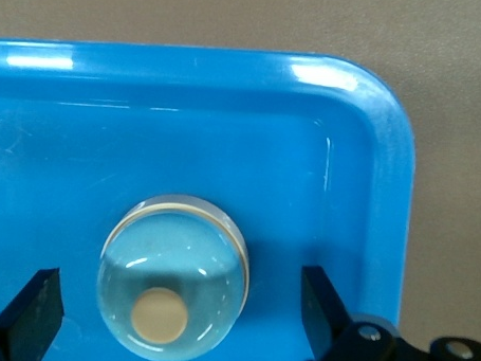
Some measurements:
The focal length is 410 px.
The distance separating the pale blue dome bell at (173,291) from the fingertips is 2.0 cm.
